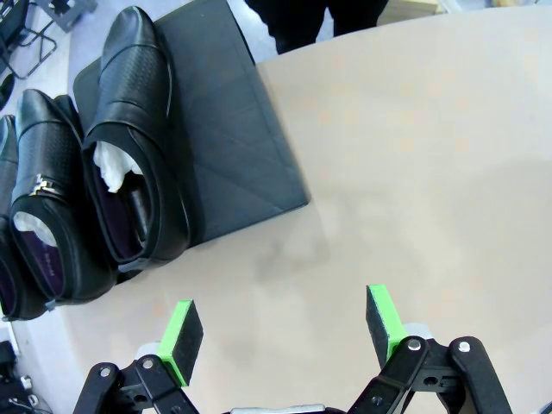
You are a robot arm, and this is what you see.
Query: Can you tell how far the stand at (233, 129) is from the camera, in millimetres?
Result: 299 mm
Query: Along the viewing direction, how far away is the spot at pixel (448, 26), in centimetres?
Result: 33.4 cm
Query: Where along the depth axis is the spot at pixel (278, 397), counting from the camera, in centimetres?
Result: 35.3 cm
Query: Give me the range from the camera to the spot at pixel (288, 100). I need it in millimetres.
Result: 374 mm
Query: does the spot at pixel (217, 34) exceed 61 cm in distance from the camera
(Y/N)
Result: N
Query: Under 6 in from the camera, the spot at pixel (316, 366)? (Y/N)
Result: N
